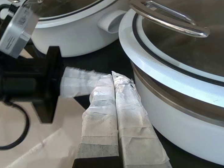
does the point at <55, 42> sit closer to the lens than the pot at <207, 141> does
No.
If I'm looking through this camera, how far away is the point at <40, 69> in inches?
9.9
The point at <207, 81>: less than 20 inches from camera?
Yes.
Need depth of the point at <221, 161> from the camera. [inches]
10.3
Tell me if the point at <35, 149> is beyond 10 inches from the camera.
Yes.
